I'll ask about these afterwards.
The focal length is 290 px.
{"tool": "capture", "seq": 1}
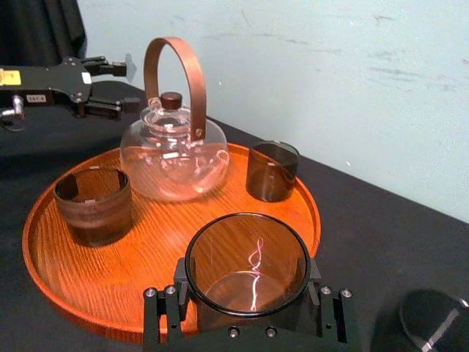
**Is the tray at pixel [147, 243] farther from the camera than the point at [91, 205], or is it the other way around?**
tray at pixel [147, 243]

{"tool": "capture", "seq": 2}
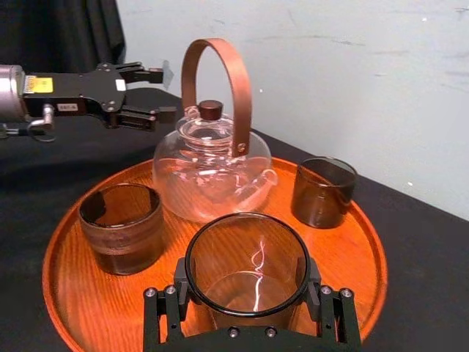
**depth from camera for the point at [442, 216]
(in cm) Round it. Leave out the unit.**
36

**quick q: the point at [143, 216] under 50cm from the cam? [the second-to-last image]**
Yes.

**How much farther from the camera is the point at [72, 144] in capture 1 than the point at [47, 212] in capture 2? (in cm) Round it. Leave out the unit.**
15

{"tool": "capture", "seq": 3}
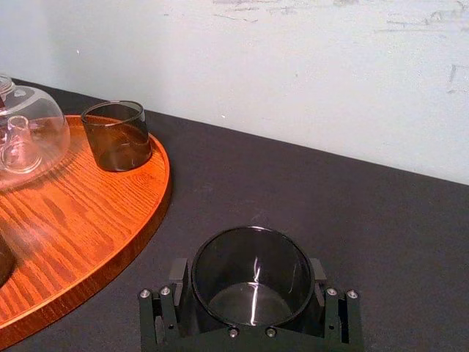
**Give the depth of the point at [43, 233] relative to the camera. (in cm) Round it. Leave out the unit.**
26

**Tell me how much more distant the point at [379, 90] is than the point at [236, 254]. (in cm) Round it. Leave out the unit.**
13

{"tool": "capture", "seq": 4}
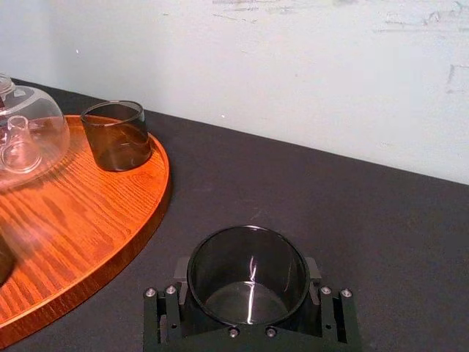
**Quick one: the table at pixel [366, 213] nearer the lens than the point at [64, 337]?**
No.

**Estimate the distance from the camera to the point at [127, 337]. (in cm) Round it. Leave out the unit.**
19

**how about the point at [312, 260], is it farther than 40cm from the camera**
No.

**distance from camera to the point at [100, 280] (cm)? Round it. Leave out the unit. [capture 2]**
26

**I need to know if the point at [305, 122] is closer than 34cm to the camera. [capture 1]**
No.

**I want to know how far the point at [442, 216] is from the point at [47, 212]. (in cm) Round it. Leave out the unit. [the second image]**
49

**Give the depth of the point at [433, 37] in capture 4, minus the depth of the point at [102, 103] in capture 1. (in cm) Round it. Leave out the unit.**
-7

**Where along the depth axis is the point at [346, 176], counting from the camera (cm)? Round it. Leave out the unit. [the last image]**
33

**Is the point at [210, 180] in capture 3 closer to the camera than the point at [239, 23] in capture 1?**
Yes.

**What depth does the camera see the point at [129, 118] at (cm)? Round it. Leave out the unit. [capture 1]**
61

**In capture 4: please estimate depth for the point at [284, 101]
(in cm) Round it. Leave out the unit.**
37

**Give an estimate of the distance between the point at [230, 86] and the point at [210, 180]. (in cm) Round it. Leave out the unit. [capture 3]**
15

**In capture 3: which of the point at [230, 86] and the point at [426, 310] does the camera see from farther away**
point at [230, 86]

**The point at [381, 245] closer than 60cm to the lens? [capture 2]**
Yes.

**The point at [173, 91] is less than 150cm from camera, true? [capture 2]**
Yes.

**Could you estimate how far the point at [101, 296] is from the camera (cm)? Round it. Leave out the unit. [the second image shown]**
24

